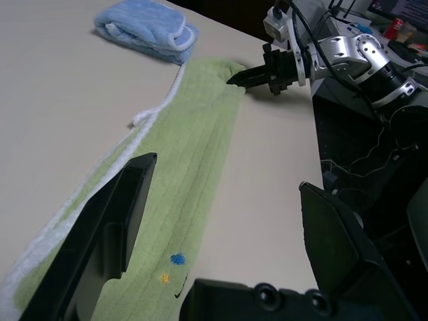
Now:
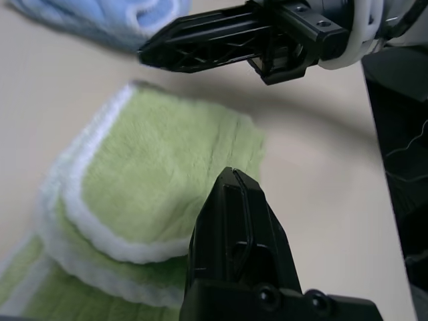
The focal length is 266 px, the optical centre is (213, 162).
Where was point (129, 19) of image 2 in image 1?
[170, 40]
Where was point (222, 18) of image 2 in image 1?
moved
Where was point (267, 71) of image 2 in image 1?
moved
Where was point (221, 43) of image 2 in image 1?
moved
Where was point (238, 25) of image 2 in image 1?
moved
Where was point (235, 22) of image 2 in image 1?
moved
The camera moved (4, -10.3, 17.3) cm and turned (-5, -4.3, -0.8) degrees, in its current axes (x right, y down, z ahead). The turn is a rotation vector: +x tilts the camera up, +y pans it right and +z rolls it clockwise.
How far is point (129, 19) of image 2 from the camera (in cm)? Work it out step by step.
Same point in image 1: (170, 40)
Lens distortion: small
With the camera's turn undone = (170, 40) rotated by (5, 4.3, 0.8) degrees = (191, 11)
Parallax in x = 191 - 129 = 62 px
Pixels from centre = 191 - 213 = -22 px
Depth = (focal length * move right - pixels from centre * move ahead) / parallax = (266 * 4 - (-22) * 17.3) / 62 = (1064 - (-380.6)) / 62 = 1444.6 / 62 = 23.3 cm
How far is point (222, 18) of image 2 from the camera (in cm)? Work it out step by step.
Same point in image 1: it moved, so can't triangulate
Estimated depth ~ 17.1 cm
